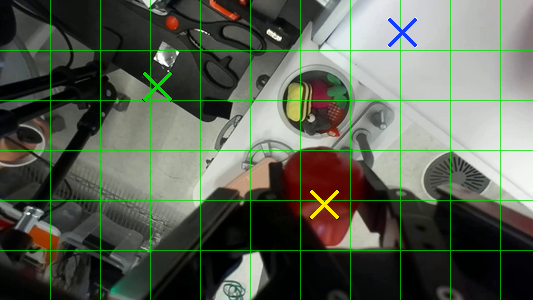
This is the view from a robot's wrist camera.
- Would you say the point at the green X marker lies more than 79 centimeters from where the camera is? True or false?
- false
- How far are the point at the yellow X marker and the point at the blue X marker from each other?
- 17.7 centimeters
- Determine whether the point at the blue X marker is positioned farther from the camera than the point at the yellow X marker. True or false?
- true
